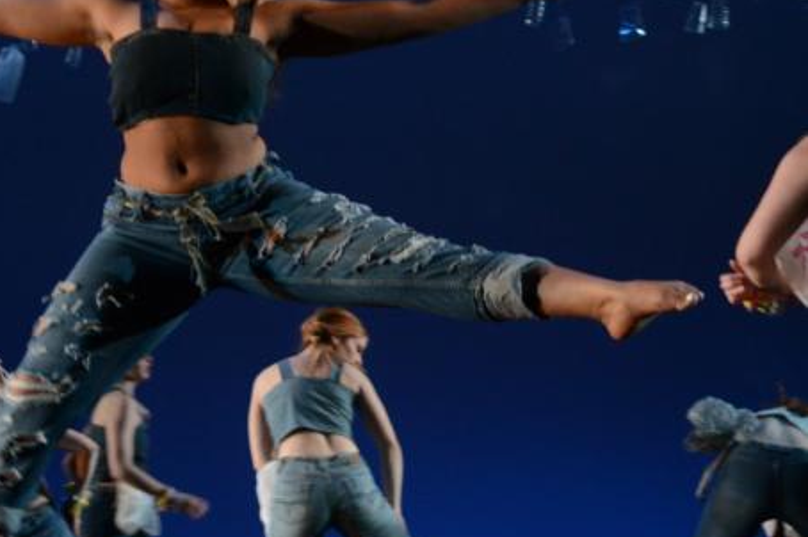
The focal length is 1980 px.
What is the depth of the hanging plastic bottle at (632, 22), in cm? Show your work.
Endpoints: (632, 2), (632, 41)
Actual size ≈ 17.7 cm
Size in the image = 41 - 2 = 39 px
Distance from the camera = focal length × actual size / size in the image = 1980 × 17.7 / 39 = 898.6 cm
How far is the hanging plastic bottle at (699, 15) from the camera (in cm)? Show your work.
Endpoints: (698, 0), (698, 35)
Actual size ≈ 16.8 cm
Size in the image = 35 - 0 = 35 px
Distance from the camera = focal length × actual size / size in the image = 1980 × 16.8 / 35 = 950.4 cm
